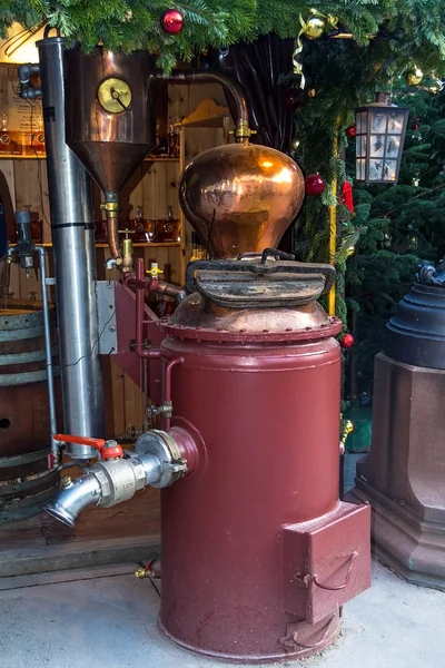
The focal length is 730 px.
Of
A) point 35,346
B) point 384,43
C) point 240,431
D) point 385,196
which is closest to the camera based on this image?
point 240,431

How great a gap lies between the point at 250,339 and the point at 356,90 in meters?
1.46

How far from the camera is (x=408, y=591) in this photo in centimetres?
322

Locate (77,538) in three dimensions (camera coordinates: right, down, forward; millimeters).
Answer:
(-717, 1008, 3615)

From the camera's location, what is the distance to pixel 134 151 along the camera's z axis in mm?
3248

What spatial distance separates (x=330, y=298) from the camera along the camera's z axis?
3.50 metres

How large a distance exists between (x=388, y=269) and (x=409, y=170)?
0.79m

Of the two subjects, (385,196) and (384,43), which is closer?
(384,43)

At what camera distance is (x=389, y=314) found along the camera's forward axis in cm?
587

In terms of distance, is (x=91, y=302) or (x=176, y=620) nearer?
(x=176, y=620)

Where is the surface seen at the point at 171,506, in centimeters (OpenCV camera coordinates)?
(-19, 64, 274)

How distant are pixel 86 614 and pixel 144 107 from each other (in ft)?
7.12

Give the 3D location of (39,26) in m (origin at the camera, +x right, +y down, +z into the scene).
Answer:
(-0.70, -1.17, 2.79)

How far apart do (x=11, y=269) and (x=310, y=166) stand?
251 cm

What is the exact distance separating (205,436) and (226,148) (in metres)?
1.11

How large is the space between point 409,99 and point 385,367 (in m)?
2.61

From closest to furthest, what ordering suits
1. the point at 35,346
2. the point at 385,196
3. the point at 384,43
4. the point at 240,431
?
the point at 240,431, the point at 384,43, the point at 35,346, the point at 385,196

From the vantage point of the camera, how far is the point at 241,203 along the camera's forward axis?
2.78 metres

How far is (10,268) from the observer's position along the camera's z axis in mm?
5047

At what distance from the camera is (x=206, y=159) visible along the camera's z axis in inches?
111

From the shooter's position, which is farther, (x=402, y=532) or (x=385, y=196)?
(x=385, y=196)

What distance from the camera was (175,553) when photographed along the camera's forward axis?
9.01ft

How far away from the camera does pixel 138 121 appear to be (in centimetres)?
320
